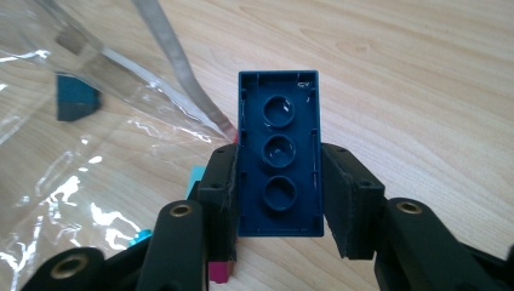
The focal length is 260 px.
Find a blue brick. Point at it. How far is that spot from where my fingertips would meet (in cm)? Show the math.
Where the fingertips would meet: at (277, 165), depth ≈ 11.2 cm
Blue brick: at (279, 153), depth ≈ 10.3 cm
Ahead = object depth - fingertip depth = 10.3 - 11.2 = -0.9 cm
Right of the fingertips ≈ 0.0 cm
Down from the fingertips ≈ -0.6 cm
Distance = √(ahead² + right² + down²) = √((-0.9)² + 0.0² + (-0.6)²) = 1.1 cm
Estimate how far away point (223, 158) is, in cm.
9.2
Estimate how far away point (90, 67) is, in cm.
28.4
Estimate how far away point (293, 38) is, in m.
0.259
